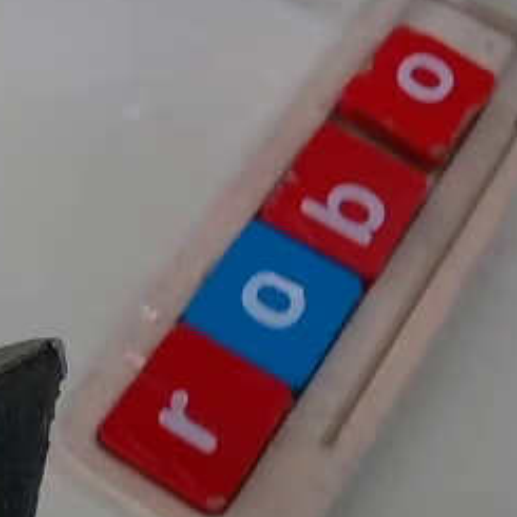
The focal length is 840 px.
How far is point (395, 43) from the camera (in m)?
0.22
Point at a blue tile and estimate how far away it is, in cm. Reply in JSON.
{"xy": [277, 304], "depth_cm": 19.0}
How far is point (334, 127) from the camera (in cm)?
20.9
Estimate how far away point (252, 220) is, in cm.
19.8
